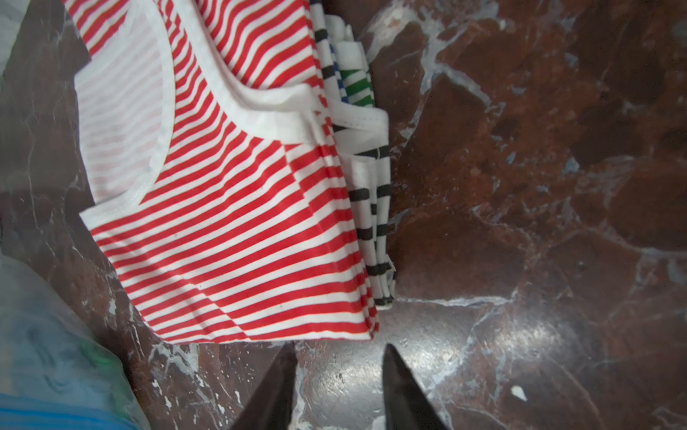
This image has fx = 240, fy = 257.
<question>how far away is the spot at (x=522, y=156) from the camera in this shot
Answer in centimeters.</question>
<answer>11.7</answer>
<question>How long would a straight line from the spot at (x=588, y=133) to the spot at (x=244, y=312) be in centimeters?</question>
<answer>20.0</answer>
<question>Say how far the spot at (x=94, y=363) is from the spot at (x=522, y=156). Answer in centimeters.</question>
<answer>43.2</answer>
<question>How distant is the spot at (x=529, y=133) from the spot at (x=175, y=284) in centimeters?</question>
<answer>23.0</answer>
